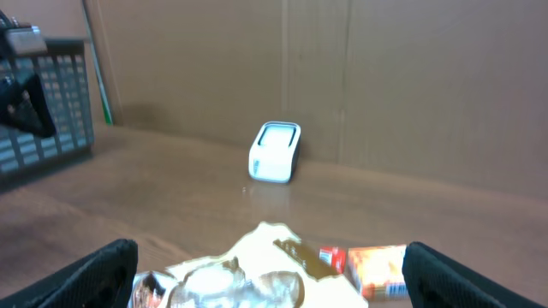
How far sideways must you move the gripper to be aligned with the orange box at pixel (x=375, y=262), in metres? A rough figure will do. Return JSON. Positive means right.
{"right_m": 0.12}
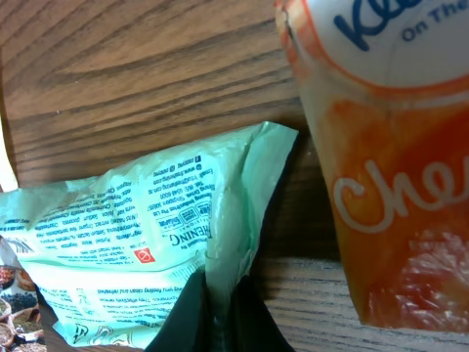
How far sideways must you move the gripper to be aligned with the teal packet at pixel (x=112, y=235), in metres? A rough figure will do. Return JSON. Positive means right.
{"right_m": -0.04}
